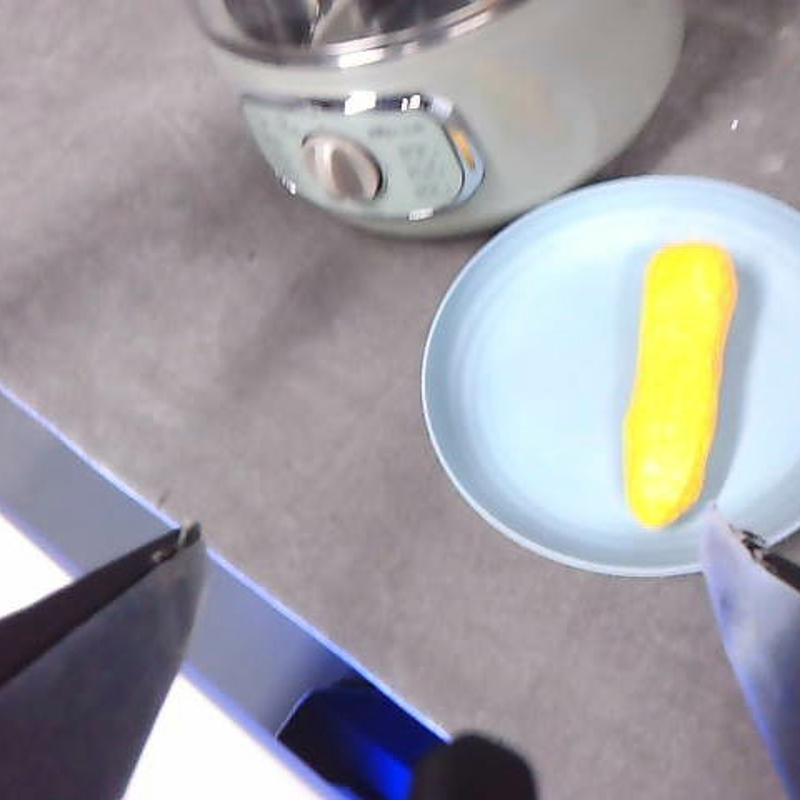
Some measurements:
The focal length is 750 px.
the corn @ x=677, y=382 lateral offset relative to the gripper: right: 0.090 m
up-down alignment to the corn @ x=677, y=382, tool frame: down: 0.034 m
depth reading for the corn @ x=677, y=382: 0.310 m
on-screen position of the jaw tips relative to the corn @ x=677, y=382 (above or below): below
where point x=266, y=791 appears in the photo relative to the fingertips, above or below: below
